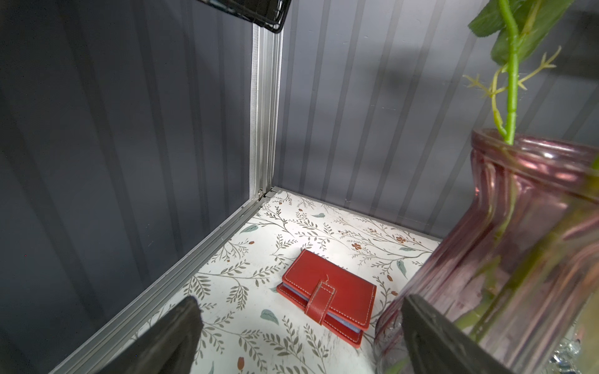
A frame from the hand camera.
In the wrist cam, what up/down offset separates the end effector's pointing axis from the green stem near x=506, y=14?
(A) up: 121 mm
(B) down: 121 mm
A
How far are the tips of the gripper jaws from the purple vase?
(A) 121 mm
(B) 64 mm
A
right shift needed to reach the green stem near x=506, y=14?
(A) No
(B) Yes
B
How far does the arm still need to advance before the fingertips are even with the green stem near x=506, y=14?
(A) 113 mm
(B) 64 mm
A
